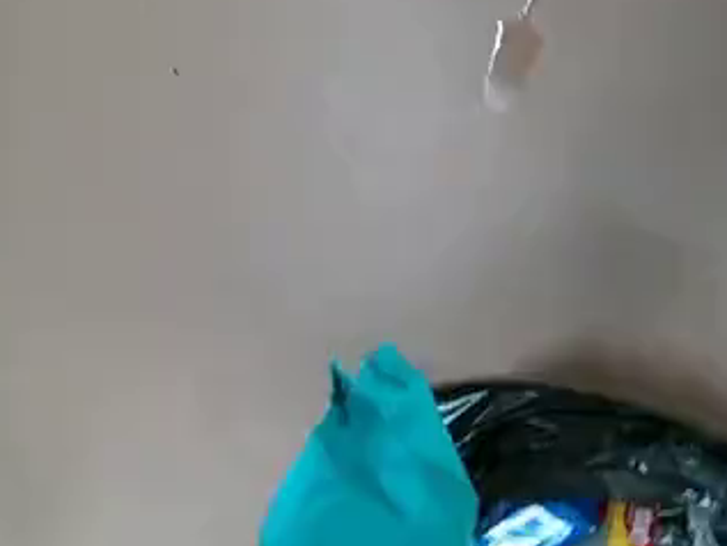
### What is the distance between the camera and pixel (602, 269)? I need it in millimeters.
532

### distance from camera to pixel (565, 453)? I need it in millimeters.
573

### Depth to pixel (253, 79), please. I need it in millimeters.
507

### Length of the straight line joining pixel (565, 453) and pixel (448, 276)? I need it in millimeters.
140

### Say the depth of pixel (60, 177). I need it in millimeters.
596

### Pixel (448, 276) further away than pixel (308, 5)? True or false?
True

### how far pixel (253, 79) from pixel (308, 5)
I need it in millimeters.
59

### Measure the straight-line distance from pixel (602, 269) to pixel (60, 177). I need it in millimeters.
352

